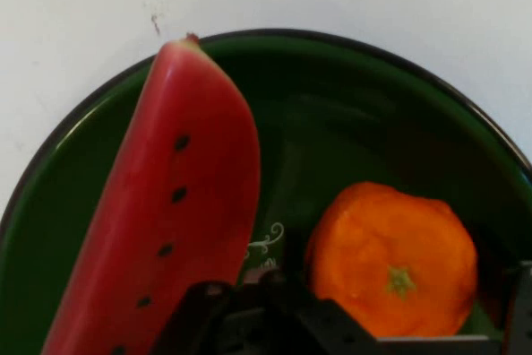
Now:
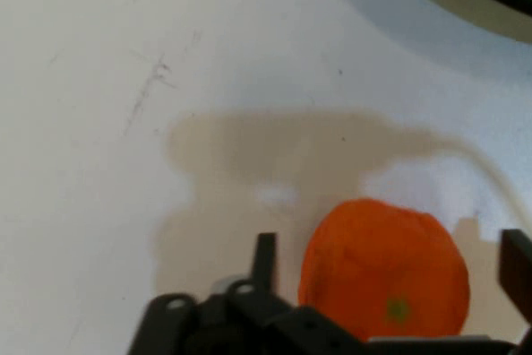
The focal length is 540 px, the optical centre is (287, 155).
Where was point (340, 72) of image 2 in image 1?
out of view
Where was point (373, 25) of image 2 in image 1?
out of view
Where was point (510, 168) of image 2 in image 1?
out of view
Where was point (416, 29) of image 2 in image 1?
out of view
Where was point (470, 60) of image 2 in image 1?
out of view
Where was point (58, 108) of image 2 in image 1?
out of view
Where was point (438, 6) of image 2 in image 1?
out of view
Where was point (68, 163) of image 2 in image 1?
out of view
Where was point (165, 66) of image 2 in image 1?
out of view
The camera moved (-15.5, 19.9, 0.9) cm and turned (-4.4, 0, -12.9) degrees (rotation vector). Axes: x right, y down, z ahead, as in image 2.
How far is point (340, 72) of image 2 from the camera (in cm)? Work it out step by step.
Match in image 1: out of view, so can't triangulate
Depth ≈ 23.4 cm
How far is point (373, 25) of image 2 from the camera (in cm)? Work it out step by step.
Match in image 1: out of view, so can't triangulate
Depth ≈ 23.3 cm
